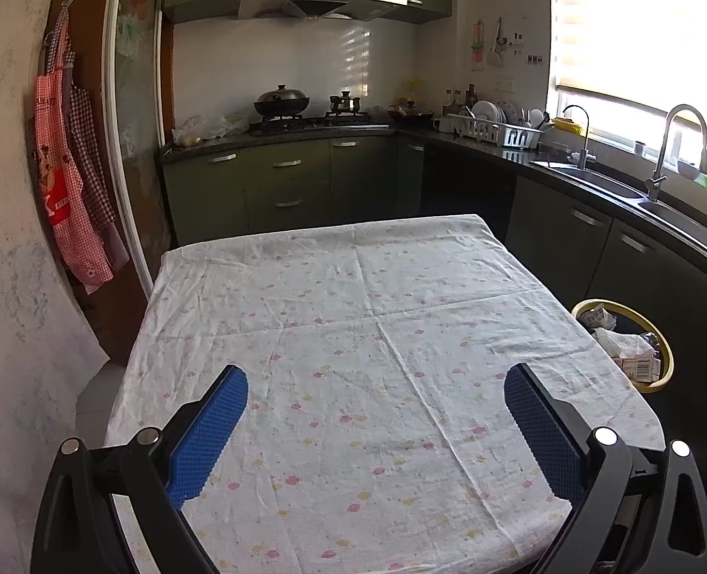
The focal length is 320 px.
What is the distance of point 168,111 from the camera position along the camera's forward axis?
1.458 meters

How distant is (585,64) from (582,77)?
0.079m

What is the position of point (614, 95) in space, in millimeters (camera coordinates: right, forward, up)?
(1179, 875, 884)

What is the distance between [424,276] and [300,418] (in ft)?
0.940

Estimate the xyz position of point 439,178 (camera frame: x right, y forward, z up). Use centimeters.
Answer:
(39.6, 138.9, 50.8)

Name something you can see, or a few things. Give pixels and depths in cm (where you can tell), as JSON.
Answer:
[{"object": "bin", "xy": [661, 355]}, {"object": "cloth-covered worktop", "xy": [375, 334], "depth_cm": 36.7}]

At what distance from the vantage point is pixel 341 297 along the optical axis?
42.7cm

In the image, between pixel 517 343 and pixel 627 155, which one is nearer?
pixel 517 343

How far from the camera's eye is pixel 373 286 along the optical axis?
447 millimetres

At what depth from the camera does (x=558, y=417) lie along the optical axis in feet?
0.231

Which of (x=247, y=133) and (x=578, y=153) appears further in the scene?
(x=247, y=133)

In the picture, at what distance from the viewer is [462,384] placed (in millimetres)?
300

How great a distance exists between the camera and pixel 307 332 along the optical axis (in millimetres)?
371

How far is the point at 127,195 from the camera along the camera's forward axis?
2.701ft

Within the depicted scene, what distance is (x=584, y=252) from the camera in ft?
2.544

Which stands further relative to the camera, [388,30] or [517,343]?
[388,30]

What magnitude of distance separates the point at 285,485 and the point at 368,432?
0.087 metres

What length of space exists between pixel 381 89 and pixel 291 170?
1.010 meters
